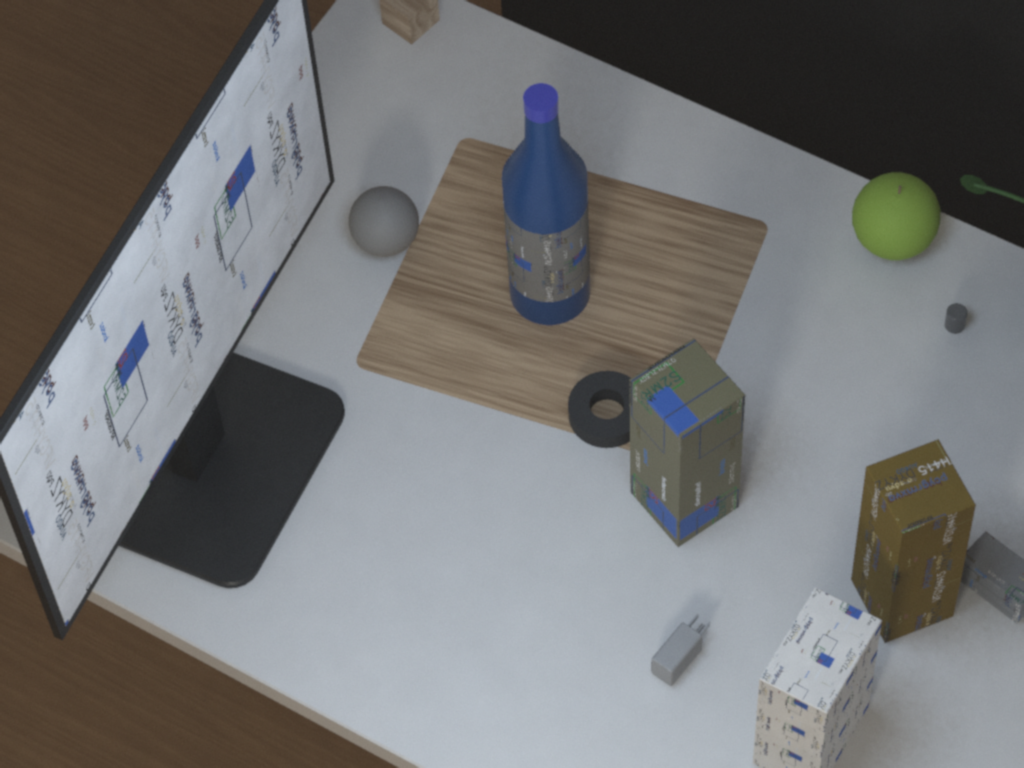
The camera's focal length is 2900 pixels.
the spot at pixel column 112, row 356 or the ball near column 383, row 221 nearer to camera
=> the spot at pixel column 112, row 356
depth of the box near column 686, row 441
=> 2.43 m
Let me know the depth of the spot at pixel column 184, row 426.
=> 2.51 m
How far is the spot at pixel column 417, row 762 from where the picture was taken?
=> 2.48 m
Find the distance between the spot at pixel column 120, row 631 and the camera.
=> 3.27 m
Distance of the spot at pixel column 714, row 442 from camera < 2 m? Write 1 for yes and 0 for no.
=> 0
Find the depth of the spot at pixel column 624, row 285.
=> 2.73 m
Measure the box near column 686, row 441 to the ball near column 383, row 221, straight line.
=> 0.43 m
